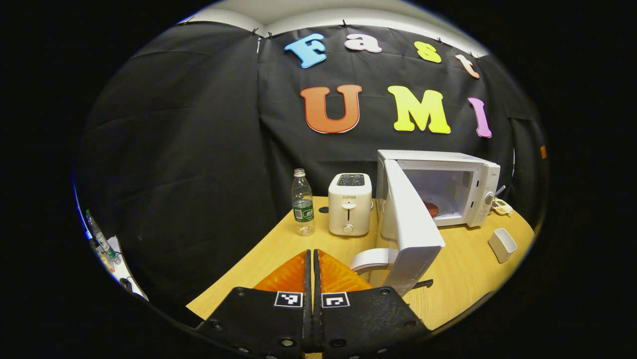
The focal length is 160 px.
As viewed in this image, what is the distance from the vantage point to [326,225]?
50.1 cm

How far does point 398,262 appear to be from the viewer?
0.090 m

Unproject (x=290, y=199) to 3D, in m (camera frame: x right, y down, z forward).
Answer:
(-0.149, 0.110, 0.858)

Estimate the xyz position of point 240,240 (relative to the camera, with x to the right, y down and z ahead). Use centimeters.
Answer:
(-40.4, 35.0, 71.6)

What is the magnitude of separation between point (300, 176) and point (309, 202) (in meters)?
0.084

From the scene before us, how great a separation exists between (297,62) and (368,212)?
0.930 m

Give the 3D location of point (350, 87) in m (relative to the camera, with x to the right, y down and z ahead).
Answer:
(0.164, -0.539, 0.658)

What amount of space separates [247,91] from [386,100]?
0.703 metres

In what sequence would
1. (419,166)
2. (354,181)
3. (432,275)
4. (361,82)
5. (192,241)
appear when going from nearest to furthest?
(432,275)
(419,166)
(354,181)
(192,241)
(361,82)

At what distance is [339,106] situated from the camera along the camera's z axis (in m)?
0.693

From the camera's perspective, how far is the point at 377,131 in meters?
0.693

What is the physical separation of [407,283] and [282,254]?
0.330m

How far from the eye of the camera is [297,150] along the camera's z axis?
76.6 centimetres

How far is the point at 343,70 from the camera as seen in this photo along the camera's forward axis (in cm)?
63.9

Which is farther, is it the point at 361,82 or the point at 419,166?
the point at 361,82

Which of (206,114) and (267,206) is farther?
(267,206)

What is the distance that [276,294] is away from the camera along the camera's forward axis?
0.207 feet

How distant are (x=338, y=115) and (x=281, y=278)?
0.765m

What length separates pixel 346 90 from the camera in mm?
666

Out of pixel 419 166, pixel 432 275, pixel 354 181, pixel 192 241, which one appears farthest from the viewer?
pixel 192 241

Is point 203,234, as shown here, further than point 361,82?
No

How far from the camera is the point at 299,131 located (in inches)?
29.28

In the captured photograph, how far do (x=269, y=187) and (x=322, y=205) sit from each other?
0.330m
